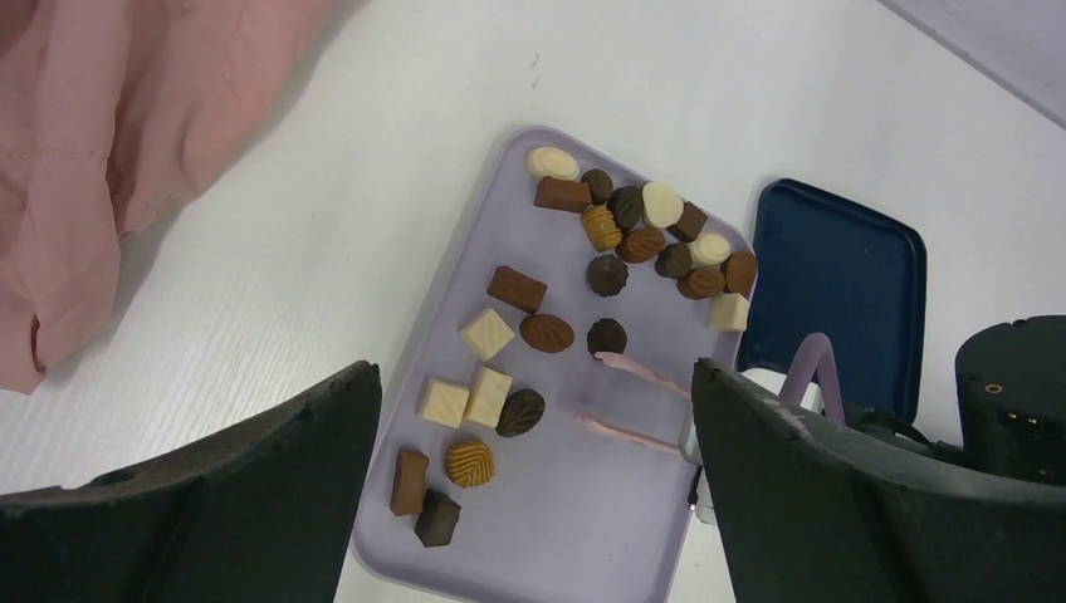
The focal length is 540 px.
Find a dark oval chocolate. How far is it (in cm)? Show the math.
Pixel: (546, 332)
Edge pixels: (521, 333), (573, 333)
Size in pixels = 573 - 521 = 52 px
True size: about 3.5 cm
Distance from the camera = focal length * true size / size in pixels = 540 * 3.5 / 52 = 36.3 cm
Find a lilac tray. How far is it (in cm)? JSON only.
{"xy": [575, 521], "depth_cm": 36.1}
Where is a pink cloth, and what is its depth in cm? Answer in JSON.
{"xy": [142, 81], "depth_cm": 27.7}
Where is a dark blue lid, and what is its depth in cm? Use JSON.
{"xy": [841, 258], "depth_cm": 46.9}
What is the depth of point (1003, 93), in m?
0.579
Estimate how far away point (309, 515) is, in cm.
10.2
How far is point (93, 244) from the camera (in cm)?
25.1
